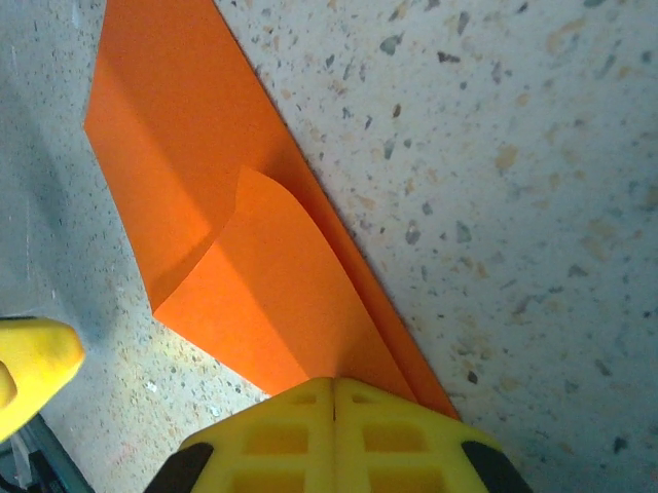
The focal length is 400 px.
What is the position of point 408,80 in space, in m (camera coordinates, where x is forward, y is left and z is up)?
(0.071, -0.014, 0.030)

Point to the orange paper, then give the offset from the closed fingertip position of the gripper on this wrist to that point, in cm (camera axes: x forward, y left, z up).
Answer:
[247, 257], offset (1.5, 2.4, 3.3)

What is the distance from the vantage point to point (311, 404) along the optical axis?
0.254 feet

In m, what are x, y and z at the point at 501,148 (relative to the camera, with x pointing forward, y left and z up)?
(0.062, -0.026, 0.016)

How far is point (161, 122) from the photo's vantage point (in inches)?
5.18

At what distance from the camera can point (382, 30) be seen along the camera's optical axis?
0.07m

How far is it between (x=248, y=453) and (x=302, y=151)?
0.06 meters

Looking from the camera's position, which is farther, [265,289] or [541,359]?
[265,289]

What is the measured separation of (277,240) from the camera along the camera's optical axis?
0.323 feet

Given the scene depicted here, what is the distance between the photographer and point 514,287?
2.51 inches

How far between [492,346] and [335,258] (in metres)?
0.04

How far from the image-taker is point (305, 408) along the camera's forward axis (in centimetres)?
7.6

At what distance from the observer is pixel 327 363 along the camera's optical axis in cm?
9.4

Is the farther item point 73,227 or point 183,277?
point 73,227

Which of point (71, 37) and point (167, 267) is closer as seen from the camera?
point (167, 267)

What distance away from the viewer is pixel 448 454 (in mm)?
60

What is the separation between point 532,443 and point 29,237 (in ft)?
1.18

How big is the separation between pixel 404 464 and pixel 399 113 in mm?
58
